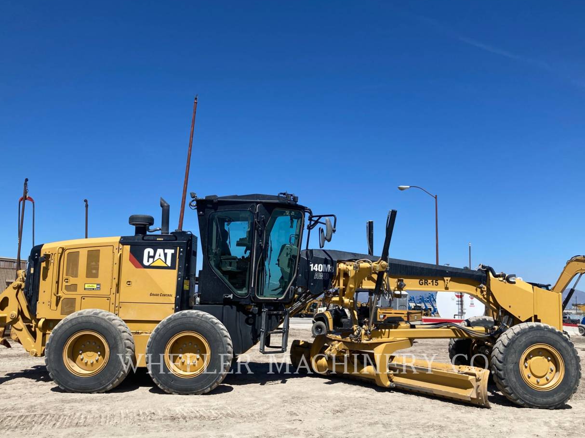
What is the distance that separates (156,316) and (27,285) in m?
2.36

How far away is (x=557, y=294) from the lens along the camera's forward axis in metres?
8.01

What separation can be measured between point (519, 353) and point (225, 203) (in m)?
4.86

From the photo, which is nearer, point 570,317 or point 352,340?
point 352,340

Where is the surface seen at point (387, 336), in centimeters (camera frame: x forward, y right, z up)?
(812, 152, -188)

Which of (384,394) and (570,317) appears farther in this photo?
(570,317)

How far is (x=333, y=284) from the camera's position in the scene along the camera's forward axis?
8594 mm

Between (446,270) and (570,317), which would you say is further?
(570,317)

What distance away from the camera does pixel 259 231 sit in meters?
7.99

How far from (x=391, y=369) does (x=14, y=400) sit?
5426mm

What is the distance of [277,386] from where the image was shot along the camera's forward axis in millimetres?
8161

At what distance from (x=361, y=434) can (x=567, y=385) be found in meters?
3.50

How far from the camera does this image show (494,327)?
8.40m

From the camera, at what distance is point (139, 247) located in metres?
8.31

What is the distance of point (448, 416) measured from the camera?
6.35 meters

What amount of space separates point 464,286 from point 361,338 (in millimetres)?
1954

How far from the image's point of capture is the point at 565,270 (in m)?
13.5

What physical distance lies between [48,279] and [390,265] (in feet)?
18.6

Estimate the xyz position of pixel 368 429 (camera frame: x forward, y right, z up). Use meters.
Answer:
(5.66, 0.85, -2.35)

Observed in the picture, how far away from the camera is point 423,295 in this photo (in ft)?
125

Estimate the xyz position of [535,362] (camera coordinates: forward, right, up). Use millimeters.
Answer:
(7211, 3446, -2046)
